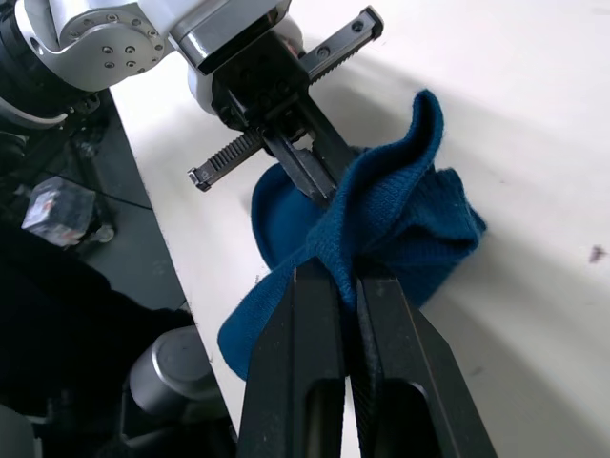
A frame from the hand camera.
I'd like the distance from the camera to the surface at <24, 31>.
19.9 centimetres

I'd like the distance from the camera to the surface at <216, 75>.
16.1 centimetres

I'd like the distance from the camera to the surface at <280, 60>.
16.0 centimetres

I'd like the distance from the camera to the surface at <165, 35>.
13.2 centimetres

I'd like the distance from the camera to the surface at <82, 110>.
26.1 centimetres

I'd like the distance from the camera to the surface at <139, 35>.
20.5 centimetres

